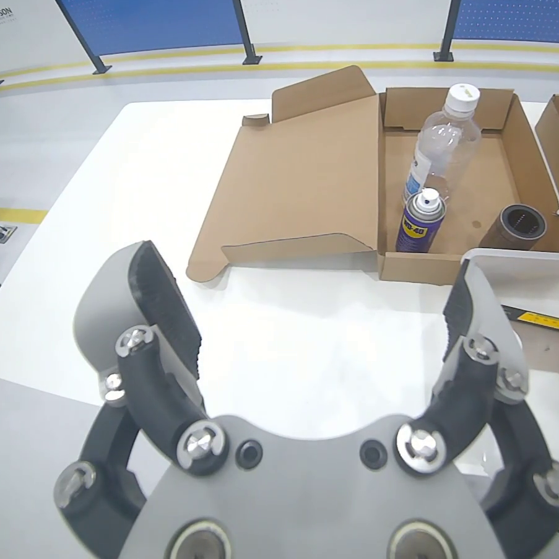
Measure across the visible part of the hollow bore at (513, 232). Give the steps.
Actual span: about 4.9 cm
Edge pixels: (495, 220), (533, 246)
Span in the image = sqrt((533 - 495)^2 + (246 - 220)^2) = 46 px
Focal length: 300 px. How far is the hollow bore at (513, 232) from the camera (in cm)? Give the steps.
Depth = focal length * actual span / span in the image = 300 * 4.9 / 46 = 32.0 cm
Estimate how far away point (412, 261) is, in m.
0.34
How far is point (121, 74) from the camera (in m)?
2.49
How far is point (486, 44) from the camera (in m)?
2.01
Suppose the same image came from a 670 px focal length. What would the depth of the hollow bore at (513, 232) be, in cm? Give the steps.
Depth = focal length * actual span / span in the image = 670 * 4.9 / 46 = 71.4 cm
